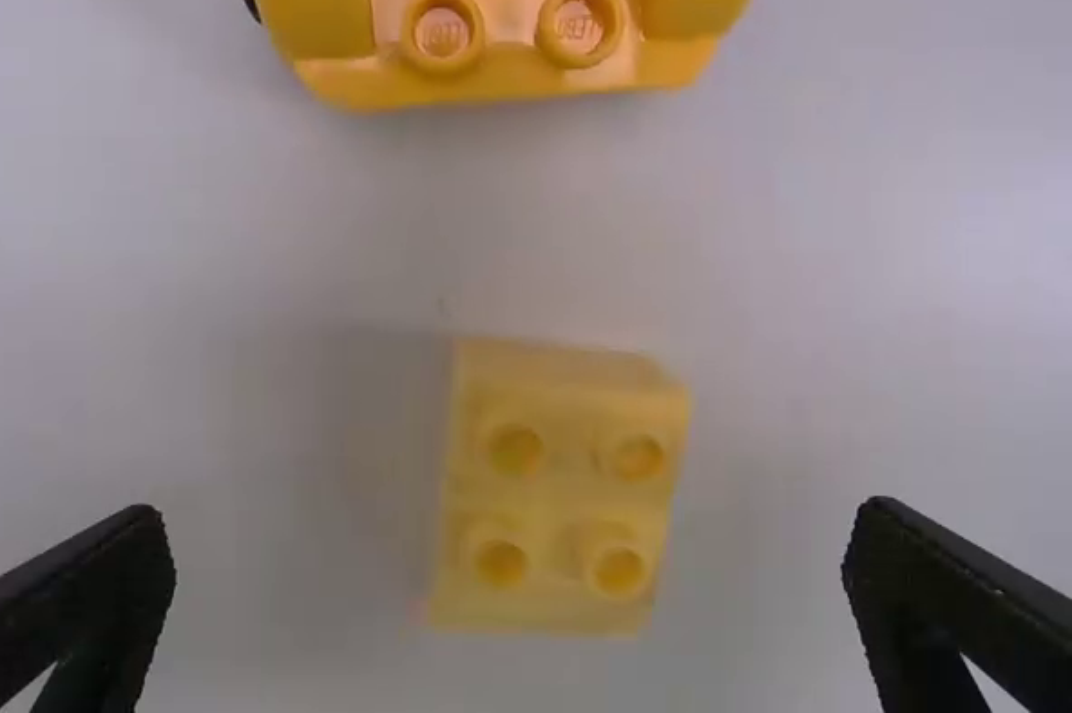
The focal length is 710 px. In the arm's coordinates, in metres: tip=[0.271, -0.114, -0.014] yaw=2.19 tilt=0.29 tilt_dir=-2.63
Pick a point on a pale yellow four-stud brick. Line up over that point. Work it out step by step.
Pale yellow four-stud brick: at (556, 491)
Spot straight below the gripper: (511, 540)
Gap right in the image: about 0.007 m
Gap up in the image: about 0.006 m
Image right, in the arm's axes = (cos(yaw), sin(yaw)) = (cos(2.19), sin(2.19)) = (-0.580, 0.814)
Image up, in the arm's axes = (-sin(yaw), cos(yaw)) = (-0.814, -0.580)
Move = gap right * image right + gap up * image up = 0.007 * (-0.580, 0.814) + 0.006 * (-0.814, -0.580) = (-0.009, 0.002) m
Target = tip + move = (0.271, -0.114) + (-0.009, 0.002) = (0.262, -0.112) m
Distance to move = sqrt((-0.009)^2 + 0.002^2) = 0.009 m
Lined up to begin with (within 0.02 m)? 0.009 < 0.02, so yes
